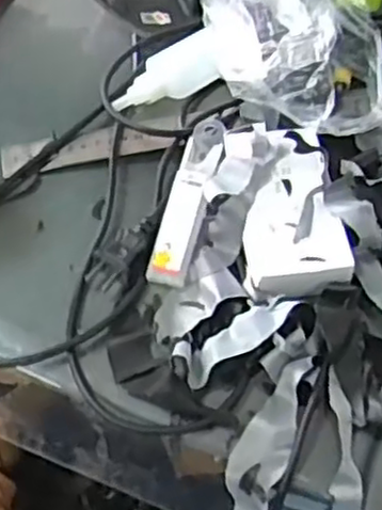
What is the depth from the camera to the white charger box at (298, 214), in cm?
50.4
